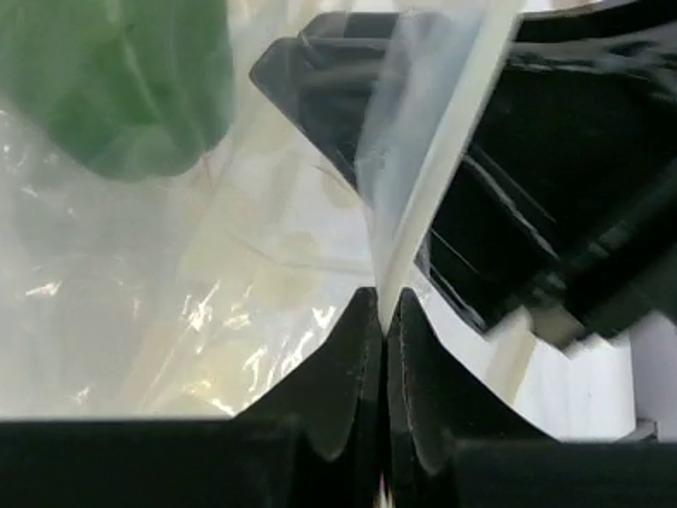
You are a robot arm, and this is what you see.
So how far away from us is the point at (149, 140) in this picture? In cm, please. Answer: About 27.3 centimetres
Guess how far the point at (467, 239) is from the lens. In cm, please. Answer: About 14.8 centimetres
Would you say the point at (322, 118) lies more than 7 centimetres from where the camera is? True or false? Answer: True
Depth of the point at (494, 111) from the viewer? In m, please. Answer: About 0.139 metres
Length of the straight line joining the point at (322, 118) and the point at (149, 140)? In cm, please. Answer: About 14.5 centimetres
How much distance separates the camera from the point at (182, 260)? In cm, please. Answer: About 29.0 centimetres
